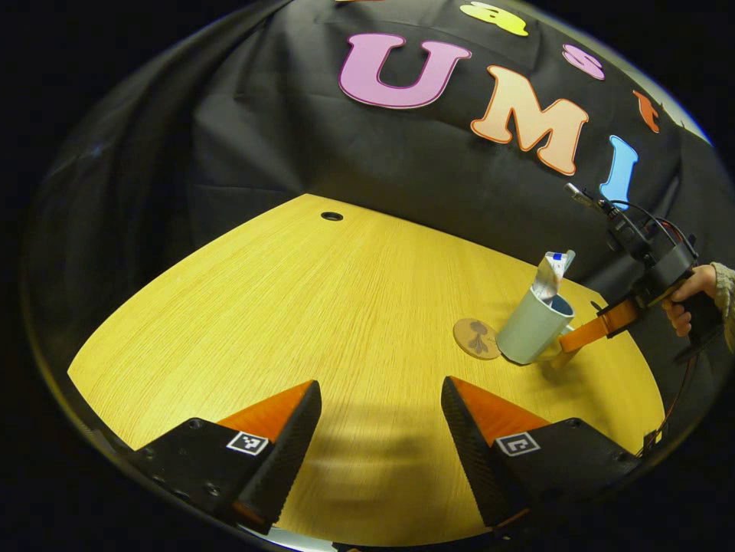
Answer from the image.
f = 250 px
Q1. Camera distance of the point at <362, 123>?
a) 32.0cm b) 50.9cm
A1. b

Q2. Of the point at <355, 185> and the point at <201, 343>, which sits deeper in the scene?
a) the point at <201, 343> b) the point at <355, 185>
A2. b

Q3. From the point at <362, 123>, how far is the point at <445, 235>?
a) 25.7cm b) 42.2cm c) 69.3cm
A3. b

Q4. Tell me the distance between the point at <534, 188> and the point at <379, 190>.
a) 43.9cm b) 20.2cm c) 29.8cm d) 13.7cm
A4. a

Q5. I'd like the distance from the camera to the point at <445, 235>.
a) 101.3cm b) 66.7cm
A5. b

